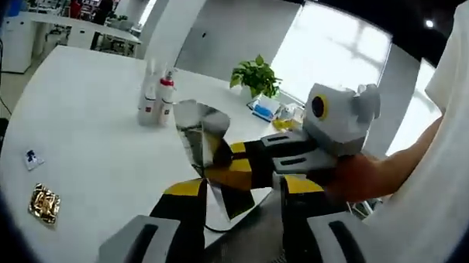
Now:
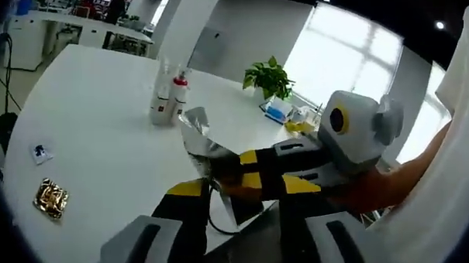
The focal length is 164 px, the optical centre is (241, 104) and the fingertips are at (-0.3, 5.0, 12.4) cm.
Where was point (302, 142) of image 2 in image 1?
[288, 135]
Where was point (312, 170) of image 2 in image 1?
[298, 156]
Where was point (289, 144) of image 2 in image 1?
[276, 137]
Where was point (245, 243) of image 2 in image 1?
[238, 239]
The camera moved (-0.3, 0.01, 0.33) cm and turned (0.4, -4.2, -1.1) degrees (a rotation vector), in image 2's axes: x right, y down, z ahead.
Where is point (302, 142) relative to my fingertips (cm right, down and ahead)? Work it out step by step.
Same point in image 1: (288, 135)
Lens distortion: small
Without the rotation = (288, 135) rotated by (-0.4, 4.2, 1.1) degrees = (301, 138)
Shift in y = 138 − 142 = -4 px, too small to triangulate
Estimated depth ≈ 17.6 cm
Right of the camera ≈ 7.0 cm
Down from the camera ≈ 4.3 cm
From the fingertips = (right, down, depth) − fingertips = (7.0, 4.3, 17.6) − (-0.3, 5.0, 12.4) = (7.3, -0.7, 5.2) cm
Between the fingers? no
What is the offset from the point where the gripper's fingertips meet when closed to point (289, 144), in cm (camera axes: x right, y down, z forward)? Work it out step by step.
Same point in image 1: (276, 137)
Lens distortion: small
Without the rotation = (276, 137) rotated by (-0.4, 4.2, 1.1) degrees = (288, 140)
Shift in y = 140 − 144 = -4 px, too small to triangulate
Estimated depth ≈ 17.8 cm
Right of the camera ≈ 5.4 cm
Down from the camera ≈ 4.5 cm
From the fingertips = (right, down, depth) − fingertips = (5.4, 4.5, 17.8) − (-0.3, 5.0, 12.4) = (5.7, -0.5, 5.4) cm
Between the fingers? no
